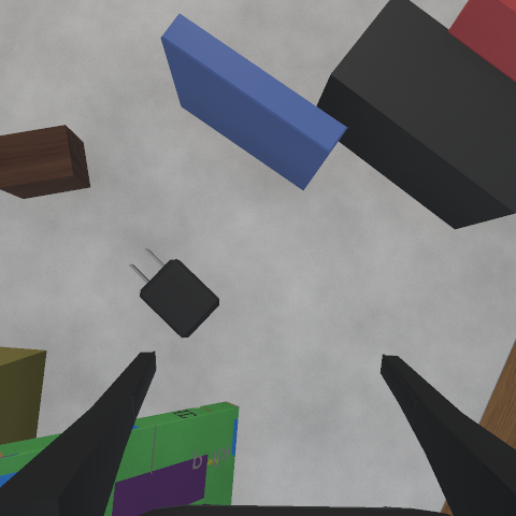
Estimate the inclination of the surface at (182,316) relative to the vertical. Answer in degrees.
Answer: 90 deg
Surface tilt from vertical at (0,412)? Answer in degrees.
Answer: 0 deg
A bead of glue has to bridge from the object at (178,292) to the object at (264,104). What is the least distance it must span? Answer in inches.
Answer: 3.1 inches
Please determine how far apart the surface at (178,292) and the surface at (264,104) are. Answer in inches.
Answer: 4.2 inches
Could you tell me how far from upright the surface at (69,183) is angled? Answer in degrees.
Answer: 0 deg
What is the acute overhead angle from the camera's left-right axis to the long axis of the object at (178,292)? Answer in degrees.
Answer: 44 deg
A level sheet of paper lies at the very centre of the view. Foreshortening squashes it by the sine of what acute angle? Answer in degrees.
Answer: 84 deg
